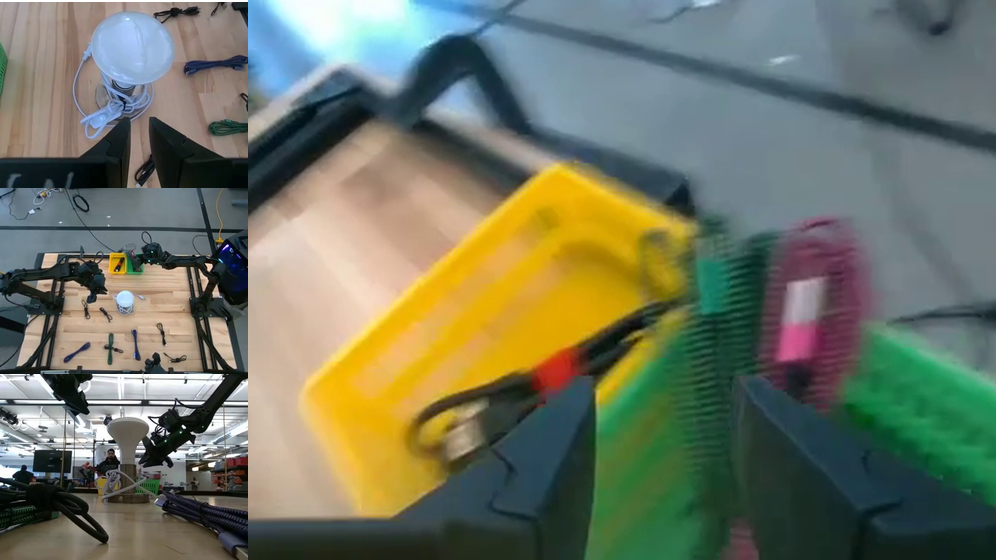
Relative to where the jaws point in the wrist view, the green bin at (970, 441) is four centimetres down.
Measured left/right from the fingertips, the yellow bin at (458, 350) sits eight centimetres to the left.
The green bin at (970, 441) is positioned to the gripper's right.
